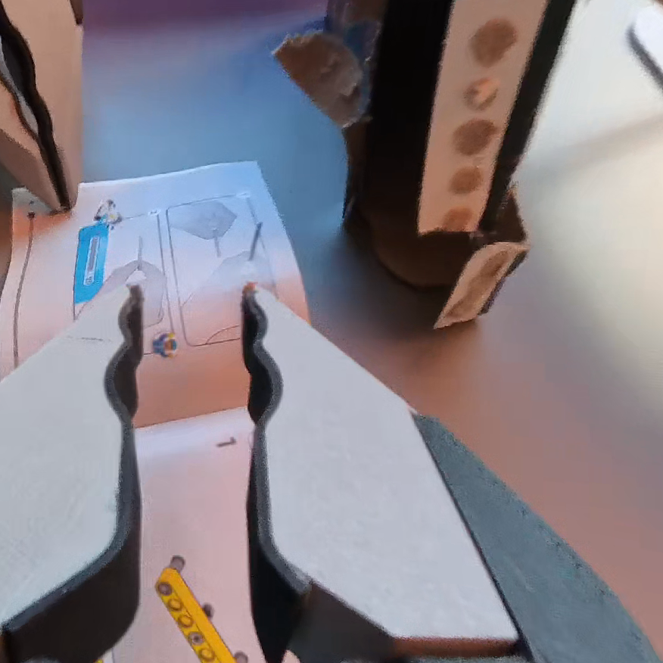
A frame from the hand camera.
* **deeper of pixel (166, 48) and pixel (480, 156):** pixel (166, 48)
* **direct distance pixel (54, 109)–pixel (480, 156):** 15 centimeters
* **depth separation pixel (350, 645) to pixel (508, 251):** 13 centimeters
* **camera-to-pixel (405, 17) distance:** 19 centimeters
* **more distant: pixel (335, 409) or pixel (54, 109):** pixel (54, 109)
